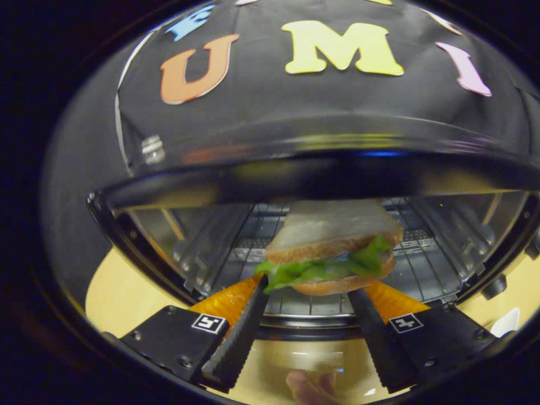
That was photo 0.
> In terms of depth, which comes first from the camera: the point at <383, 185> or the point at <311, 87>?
The point at <383, 185>.
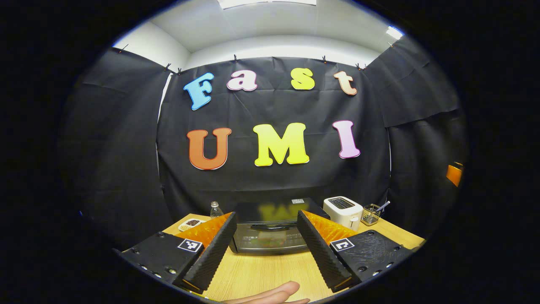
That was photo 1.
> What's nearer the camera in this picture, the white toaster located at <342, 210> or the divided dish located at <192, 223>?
The white toaster.
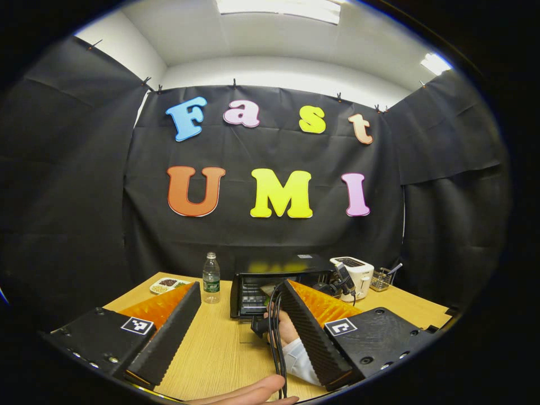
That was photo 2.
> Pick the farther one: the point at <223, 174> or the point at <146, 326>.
The point at <223, 174>.
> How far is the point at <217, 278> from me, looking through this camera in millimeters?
About 530 millimetres.
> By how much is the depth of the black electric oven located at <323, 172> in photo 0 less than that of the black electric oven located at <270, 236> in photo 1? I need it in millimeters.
270 millimetres.
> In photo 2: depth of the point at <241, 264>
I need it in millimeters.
About 498 millimetres.
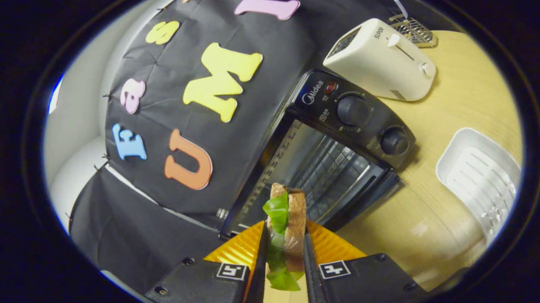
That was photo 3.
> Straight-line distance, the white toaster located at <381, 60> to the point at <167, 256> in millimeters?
About 1410 millimetres.
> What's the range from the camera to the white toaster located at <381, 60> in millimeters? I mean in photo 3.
About 154 millimetres.
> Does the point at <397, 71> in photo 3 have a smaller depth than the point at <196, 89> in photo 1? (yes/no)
Yes.
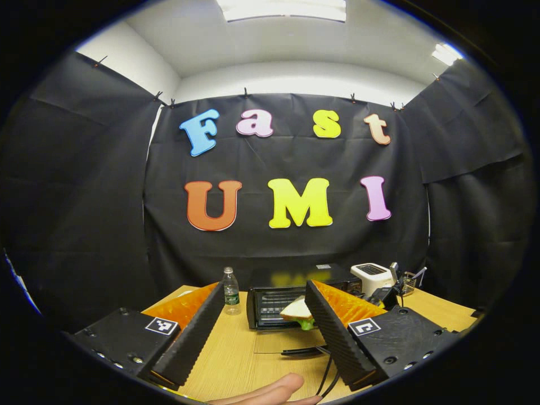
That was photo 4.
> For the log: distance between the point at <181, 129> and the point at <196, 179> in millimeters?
About 430 millimetres.
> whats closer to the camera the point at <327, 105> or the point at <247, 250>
The point at <247, 250>.
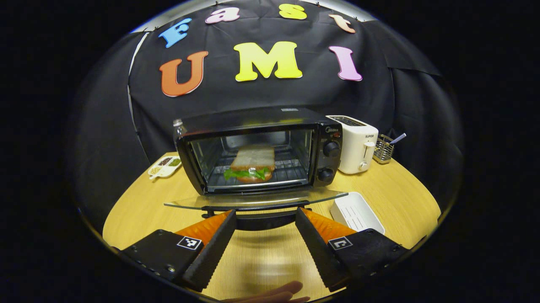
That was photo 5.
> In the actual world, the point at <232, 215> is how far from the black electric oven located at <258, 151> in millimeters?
About 228 millimetres.
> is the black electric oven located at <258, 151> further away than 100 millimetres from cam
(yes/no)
Yes.
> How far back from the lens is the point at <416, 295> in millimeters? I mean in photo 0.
About 140 millimetres.
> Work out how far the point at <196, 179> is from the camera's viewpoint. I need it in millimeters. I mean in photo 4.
About 920 millimetres.
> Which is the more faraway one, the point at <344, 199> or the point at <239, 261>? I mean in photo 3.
The point at <344, 199>.
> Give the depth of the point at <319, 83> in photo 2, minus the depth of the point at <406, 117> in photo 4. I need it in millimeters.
284 millimetres.
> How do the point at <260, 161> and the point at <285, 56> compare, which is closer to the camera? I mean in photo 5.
The point at <260, 161>.
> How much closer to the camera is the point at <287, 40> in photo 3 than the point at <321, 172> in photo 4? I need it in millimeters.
466 millimetres.
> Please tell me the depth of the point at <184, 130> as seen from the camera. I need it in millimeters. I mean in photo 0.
About 522 millimetres.
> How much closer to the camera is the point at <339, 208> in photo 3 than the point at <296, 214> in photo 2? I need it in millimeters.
710 millimetres.
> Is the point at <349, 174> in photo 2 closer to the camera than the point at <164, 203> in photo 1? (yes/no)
No.
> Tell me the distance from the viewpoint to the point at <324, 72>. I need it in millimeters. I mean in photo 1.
About 845 millimetres.
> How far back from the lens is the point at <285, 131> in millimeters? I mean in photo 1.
About 815 millimetres.
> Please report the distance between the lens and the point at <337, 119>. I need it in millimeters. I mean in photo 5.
About 394 millimetres.
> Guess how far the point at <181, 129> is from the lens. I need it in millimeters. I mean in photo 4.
About 972 millimetres.
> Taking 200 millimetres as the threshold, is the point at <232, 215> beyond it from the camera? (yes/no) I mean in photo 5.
No.
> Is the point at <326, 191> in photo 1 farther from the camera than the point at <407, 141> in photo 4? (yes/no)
No.
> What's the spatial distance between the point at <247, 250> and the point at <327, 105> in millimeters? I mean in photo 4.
About 1157 millimetres.
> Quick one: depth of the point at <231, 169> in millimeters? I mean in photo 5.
About 308 millimetres.
